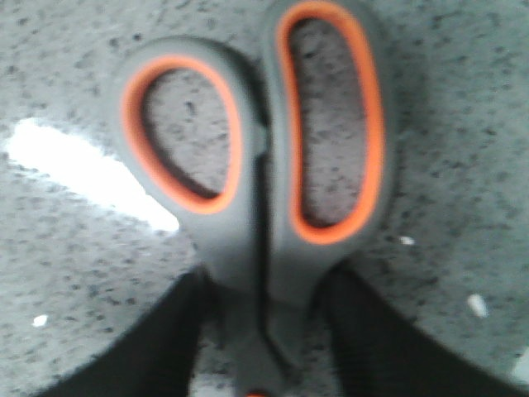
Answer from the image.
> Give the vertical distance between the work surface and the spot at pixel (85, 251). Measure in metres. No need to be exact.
0.00
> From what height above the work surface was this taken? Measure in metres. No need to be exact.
0.12
